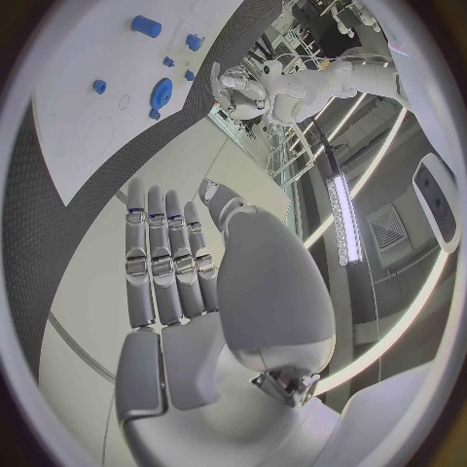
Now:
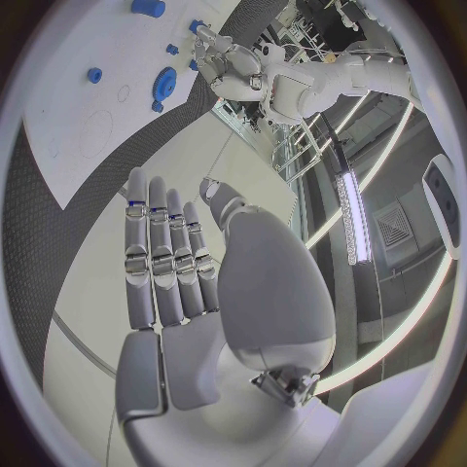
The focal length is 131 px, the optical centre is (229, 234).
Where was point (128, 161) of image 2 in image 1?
[128, 164]
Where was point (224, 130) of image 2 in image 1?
[219, 136]
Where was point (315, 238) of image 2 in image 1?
[310, 242]
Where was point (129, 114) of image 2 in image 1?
[129, 121]
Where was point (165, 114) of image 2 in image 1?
[162, 121]
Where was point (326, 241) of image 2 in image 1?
[320, 244]
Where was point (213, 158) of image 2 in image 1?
[208, 163]
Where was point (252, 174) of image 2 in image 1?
[246, 179]
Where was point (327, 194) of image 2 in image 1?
[321, 198]
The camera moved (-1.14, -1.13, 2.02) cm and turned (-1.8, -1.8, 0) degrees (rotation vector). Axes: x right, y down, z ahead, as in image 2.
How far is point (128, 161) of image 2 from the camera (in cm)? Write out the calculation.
Same point in image 1: (128, 164)
Lens distortion: too large to triangulate
Depth ≈ 25.3 cm
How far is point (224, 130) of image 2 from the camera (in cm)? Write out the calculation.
Same point in image 1: (219, 136)
Lens distortion: too large to triangulate
Depth ≈ 130.2 cm
